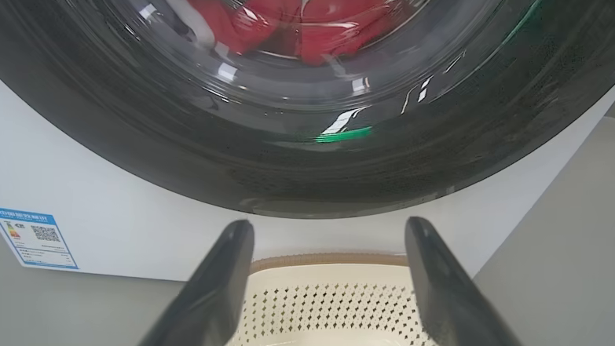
[request] Along the camera's depth axis, how much farther is the surface at (2, 89) than the surface at (4, 68)? Use a full sentence.
[reply] The surface at (2, 89) is farther from the camera than the surface at (4, 68) by 5.0 centimetres.
[request] Say the depth of the surface at (199, 165). Use a full sentence.
[reply] The estimated depth of the surface at (199, 165) from the camera is 32.8 centimetres.
[request] Does the surface at (450, 68) fall at a range of less than 20 centimetres from the camera? Reply YES or NO.
[reply] NO
[request] What's the camera's distance to the surface at (318, 343)? Use a full sentence.
[reply] The surface at (318, 343) is at a depth of 50.3 centimetres.
[request] If I'm looking through this camera, how far away is the surface at (541, 306)? Use a full sentence.
[reply] From the lens, the surface at (541, 306) is about 59.6 centimetres away.
